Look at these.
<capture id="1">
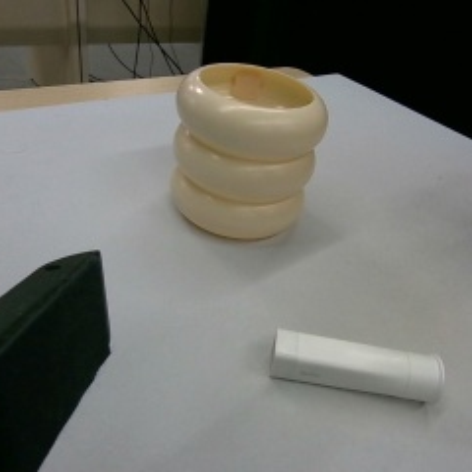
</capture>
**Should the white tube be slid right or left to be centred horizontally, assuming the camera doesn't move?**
left

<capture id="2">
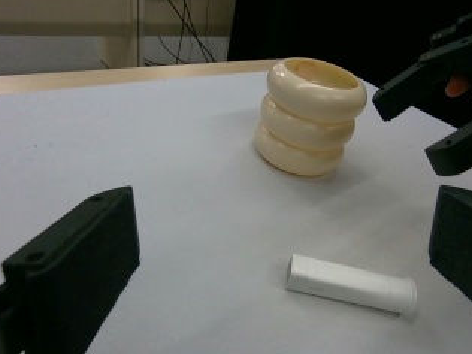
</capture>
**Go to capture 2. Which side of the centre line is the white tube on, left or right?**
right

